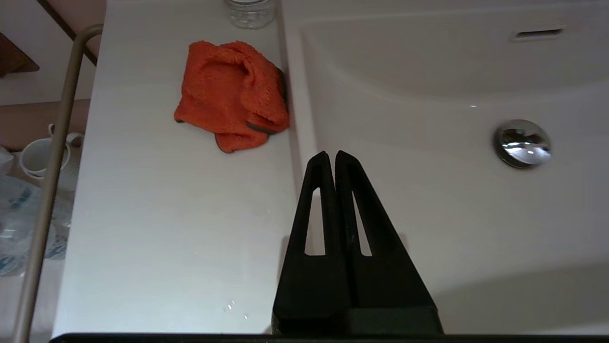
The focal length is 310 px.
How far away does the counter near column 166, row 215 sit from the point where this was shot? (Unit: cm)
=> 30.5 centimeters
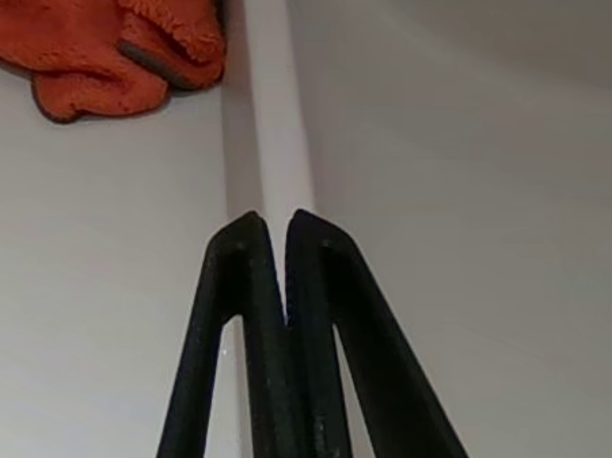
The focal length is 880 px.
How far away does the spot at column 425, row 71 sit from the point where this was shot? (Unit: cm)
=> 46.7 centimeters
